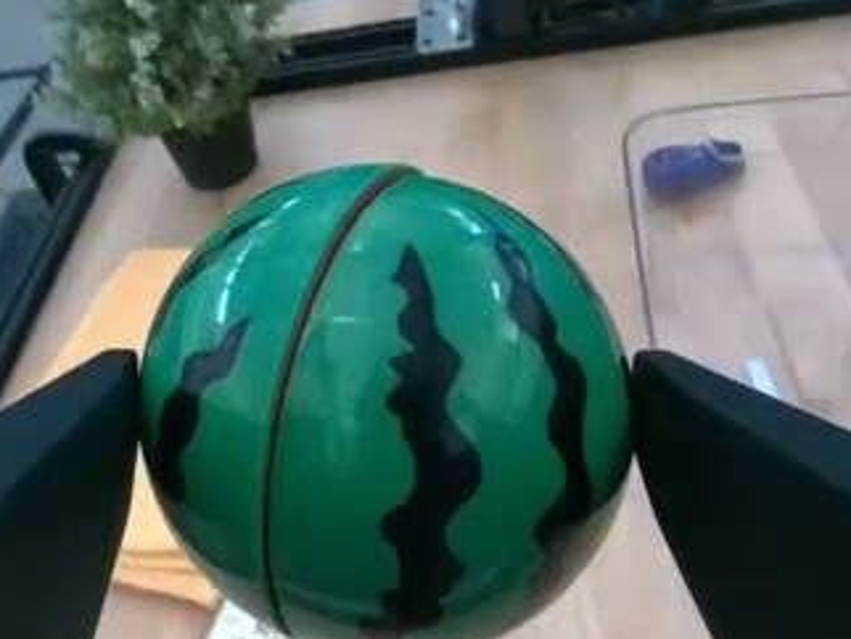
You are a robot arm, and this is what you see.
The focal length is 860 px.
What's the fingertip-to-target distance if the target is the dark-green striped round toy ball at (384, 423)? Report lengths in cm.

approximately 2.3 centimeters

